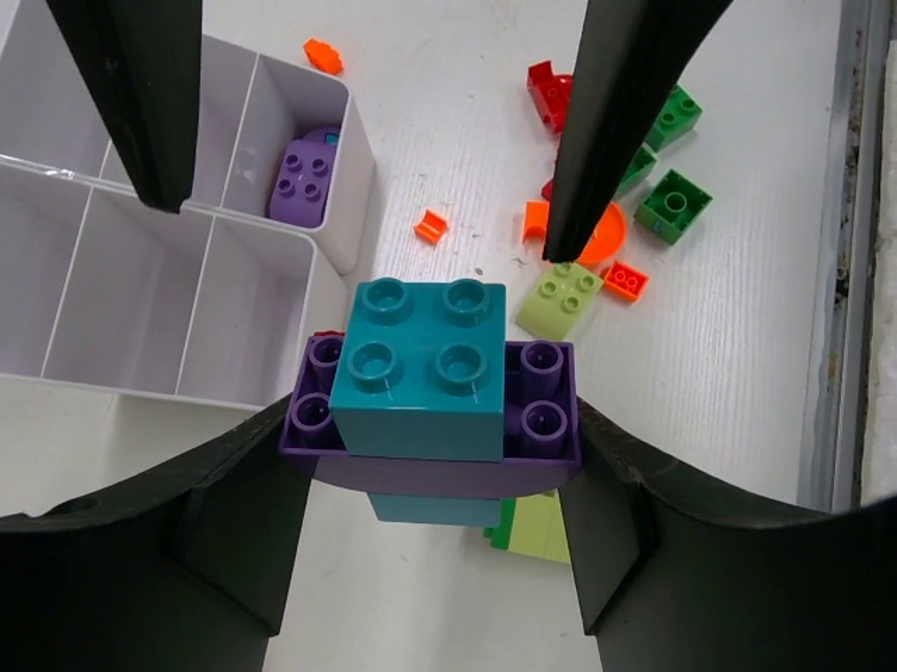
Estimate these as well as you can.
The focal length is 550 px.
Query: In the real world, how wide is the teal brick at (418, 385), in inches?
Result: 1.2
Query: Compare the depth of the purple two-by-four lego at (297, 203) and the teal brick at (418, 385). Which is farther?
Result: purple two-by-four lego
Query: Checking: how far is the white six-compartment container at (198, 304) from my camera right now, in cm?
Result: 26.3
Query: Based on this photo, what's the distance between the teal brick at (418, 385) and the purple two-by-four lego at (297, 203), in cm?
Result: 24.3
